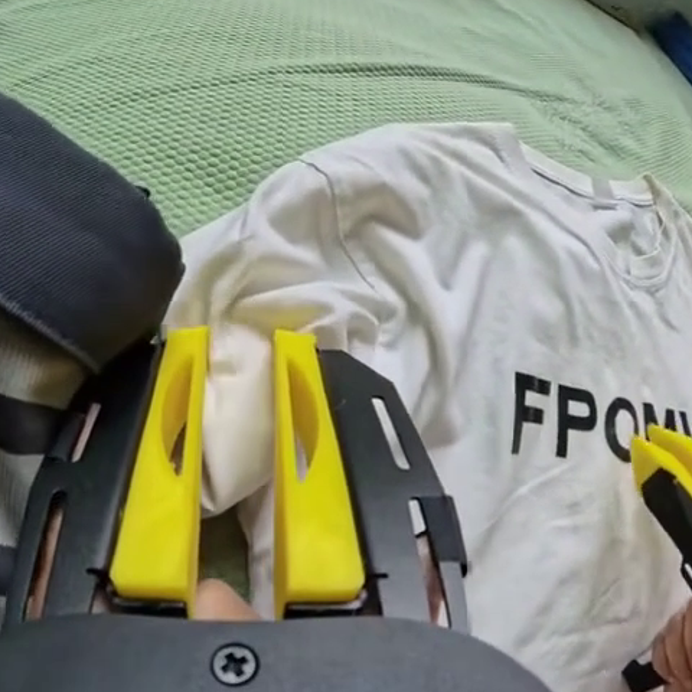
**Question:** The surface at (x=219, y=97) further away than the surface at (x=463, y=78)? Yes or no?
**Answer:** no

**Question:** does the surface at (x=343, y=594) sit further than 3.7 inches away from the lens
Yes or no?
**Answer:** no

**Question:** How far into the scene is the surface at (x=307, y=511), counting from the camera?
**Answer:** about 3.0 inches

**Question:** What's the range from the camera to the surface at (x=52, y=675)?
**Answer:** about 1.3 inches

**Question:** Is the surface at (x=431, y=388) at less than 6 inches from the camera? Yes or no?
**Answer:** no

